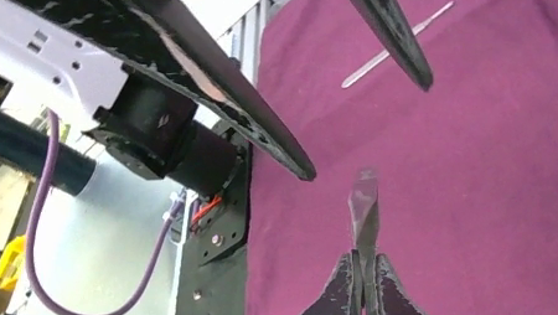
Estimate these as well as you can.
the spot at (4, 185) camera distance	473 centimetres.
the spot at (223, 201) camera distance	55 centimetres.
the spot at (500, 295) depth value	27 centimetres.
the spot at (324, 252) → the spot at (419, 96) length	14 centimetres.
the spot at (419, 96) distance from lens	41 centimetres.
